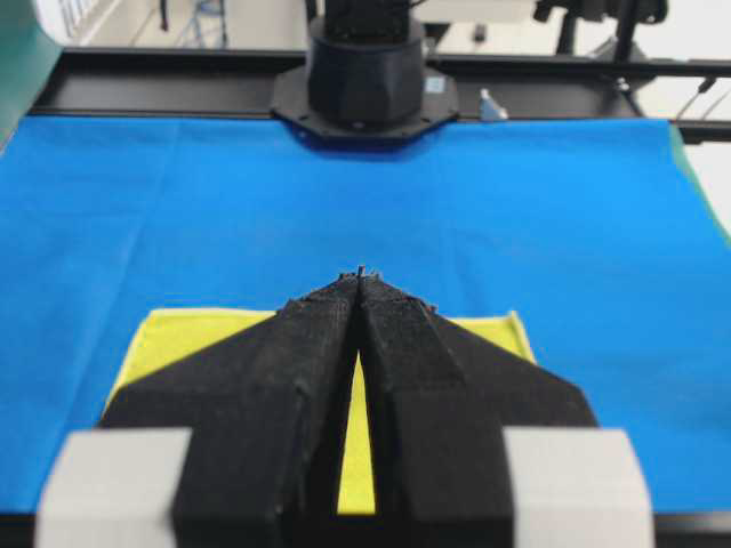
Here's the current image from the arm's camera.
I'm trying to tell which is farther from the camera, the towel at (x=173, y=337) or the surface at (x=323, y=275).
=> The surface at (x=323, y=275) sits farther back.
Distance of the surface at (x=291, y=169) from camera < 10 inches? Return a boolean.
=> False
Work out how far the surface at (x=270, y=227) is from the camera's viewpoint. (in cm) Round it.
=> Roughly 61 centimeters from the viewpoint.
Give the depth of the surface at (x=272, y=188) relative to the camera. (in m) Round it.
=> Around 0.65 meters.
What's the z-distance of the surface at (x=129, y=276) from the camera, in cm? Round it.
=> Looks like 56 centimeters.
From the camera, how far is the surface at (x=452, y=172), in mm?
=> Close to 671 millimeters.
